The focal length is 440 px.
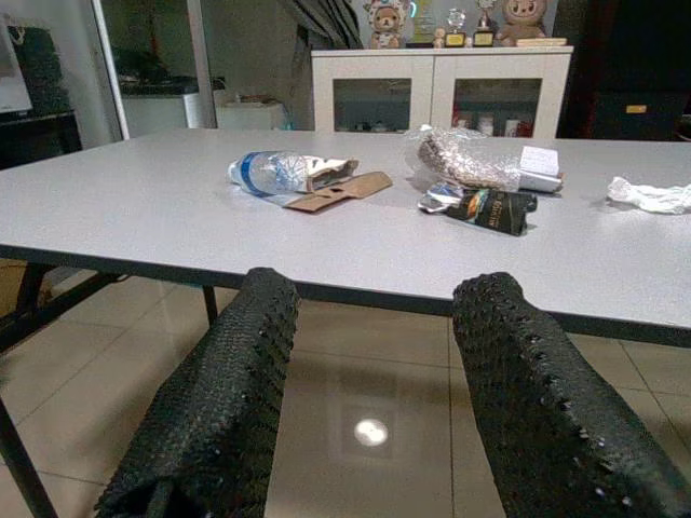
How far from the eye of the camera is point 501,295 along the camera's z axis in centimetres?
8.7

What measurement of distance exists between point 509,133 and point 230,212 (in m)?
1.044

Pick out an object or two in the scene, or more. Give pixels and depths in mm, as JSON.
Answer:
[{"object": "wrapper", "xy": [491, 208], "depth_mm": 433}, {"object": "white cabinet", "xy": [433, 91], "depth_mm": 1239}]

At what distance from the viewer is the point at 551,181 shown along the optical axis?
0.520 metres

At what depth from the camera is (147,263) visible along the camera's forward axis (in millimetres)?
403

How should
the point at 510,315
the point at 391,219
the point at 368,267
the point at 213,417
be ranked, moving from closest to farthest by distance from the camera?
the point at 213,417 < the point at 510,315 < the point at 368,267 < the point at 391,219

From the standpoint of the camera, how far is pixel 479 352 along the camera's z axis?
0.090 meters

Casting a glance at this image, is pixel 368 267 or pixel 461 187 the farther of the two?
pixel 461 187

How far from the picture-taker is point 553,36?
140.6 centimetres

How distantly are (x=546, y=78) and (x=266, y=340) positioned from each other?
132.7 centimetres

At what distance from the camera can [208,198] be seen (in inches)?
22.17

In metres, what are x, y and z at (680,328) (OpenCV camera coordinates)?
(0.224, 0.050, 0.290)

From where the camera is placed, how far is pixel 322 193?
531 millimetres

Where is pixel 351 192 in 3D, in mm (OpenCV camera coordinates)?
(7, -75, 536)

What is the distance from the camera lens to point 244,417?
0.061m

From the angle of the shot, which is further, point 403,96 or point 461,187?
point 403,96

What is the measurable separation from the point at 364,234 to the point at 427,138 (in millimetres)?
147

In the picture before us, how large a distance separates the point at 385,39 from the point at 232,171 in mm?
1075
